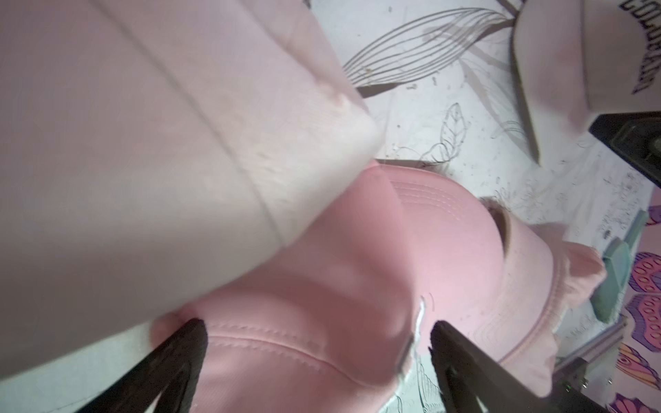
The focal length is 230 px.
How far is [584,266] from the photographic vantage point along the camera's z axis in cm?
23.7

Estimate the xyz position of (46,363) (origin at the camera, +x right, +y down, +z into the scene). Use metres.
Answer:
(-0.128, 0.071, 0.108)

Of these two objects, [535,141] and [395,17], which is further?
[535,141]

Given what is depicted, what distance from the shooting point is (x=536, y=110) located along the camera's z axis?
0.220 meters

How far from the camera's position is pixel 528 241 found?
20.4 cm

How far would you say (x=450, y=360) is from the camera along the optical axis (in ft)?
0.287

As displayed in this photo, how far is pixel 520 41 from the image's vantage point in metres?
0.193

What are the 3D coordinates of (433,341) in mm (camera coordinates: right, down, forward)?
(50, 58, 102)

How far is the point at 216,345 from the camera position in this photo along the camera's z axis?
106 millimetres

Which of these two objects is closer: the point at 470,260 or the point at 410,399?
the point at 470,260

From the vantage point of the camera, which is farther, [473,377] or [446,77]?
[446,77]

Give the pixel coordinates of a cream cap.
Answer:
(143, 143)

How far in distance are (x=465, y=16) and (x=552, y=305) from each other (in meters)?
0.243

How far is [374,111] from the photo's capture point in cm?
15.7

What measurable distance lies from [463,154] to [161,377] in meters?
0.232

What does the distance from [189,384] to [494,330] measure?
22.9 cm

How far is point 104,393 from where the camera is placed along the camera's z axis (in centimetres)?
6.0

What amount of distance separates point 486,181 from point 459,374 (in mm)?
189
